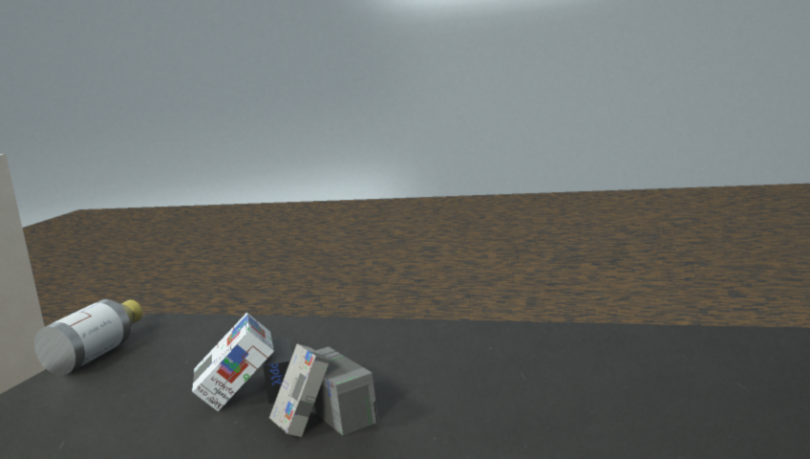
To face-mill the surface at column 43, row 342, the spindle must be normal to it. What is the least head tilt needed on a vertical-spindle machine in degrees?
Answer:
90
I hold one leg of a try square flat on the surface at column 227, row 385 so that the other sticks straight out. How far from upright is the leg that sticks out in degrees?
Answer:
90
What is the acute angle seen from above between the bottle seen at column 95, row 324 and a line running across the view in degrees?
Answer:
69
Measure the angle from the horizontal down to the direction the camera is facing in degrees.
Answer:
13
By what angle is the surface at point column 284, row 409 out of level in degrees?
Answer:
59
